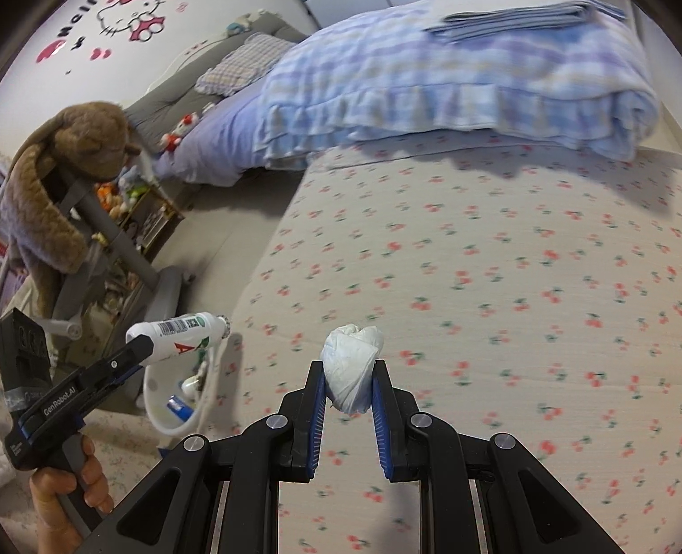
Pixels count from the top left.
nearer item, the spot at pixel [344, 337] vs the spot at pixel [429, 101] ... The spot at pixel [344, 337]
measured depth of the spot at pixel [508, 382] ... 15.7 centimetres
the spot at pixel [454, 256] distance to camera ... 22.9 centimetres
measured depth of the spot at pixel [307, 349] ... 24.5 centimetres
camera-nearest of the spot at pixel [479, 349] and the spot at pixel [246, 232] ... The spot at pixel [479, 349]
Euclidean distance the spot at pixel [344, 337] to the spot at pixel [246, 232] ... 99.0 centimetres
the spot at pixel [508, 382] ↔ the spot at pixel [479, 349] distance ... 3.4 centimetres
